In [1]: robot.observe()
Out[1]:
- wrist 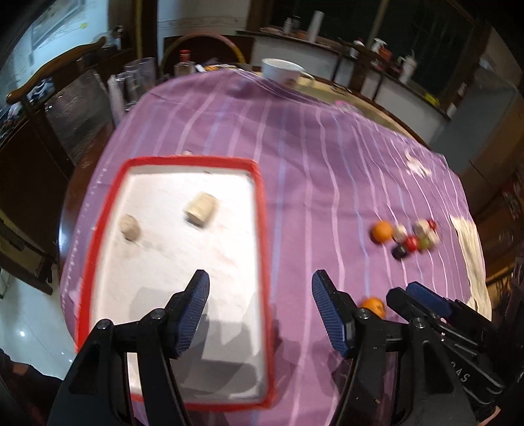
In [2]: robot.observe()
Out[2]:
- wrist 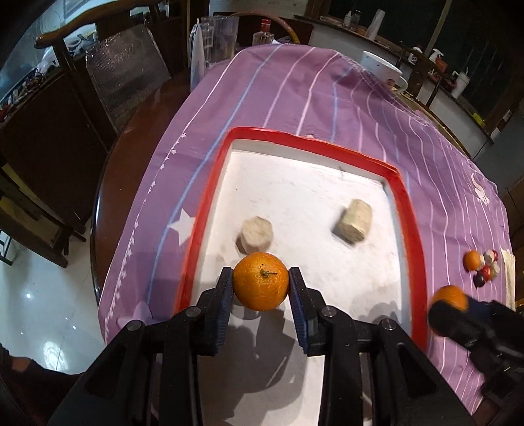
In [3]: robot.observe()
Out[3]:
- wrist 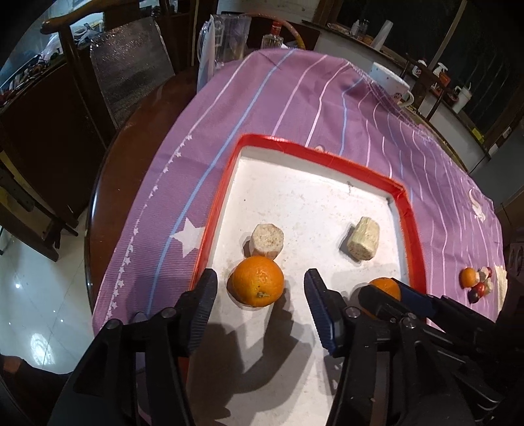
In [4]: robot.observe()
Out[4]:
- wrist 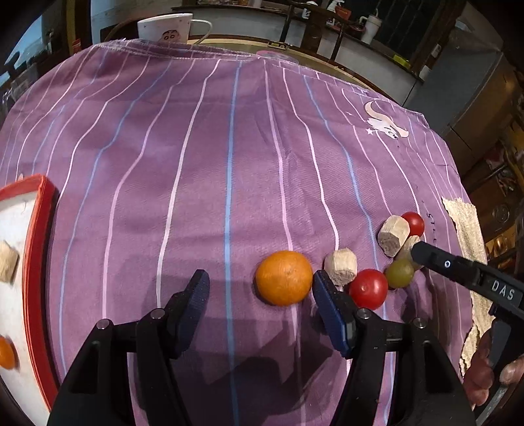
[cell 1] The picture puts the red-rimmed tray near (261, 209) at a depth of twenty-three centimetres.
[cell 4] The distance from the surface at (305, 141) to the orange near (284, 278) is fourteen centimetres.
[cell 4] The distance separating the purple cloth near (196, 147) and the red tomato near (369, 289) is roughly eighteen centimetres.
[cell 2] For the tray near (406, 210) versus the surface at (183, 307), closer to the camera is the surface at (183, 307).
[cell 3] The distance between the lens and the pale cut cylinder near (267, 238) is fourteen centimetres.
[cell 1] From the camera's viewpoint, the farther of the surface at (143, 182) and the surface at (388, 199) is the surface at (388, 199).
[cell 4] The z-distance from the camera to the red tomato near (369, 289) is twelve centimetres.
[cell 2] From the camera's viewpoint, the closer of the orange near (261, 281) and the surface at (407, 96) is the orange near (261, 281).
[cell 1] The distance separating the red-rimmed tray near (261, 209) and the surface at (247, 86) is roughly thirty-three centimetres.
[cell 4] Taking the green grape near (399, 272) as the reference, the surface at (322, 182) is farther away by four centimetres.
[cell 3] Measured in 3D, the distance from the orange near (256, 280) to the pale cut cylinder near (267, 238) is three centimetres.
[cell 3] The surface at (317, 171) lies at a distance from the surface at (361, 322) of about seventeen centimetres.
